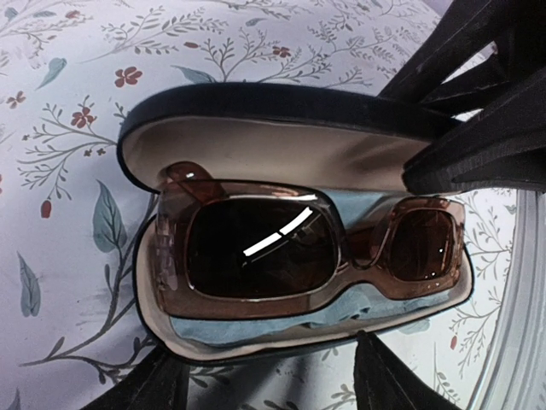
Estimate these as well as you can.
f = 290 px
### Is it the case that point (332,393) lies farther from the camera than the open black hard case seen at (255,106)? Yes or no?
yes

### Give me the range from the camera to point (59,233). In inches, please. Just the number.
4

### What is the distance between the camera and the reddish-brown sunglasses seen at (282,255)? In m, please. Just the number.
0.09

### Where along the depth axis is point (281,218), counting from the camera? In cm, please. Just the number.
9

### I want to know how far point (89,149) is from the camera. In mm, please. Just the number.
116

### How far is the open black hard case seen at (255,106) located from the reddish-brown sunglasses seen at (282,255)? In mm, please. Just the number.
50

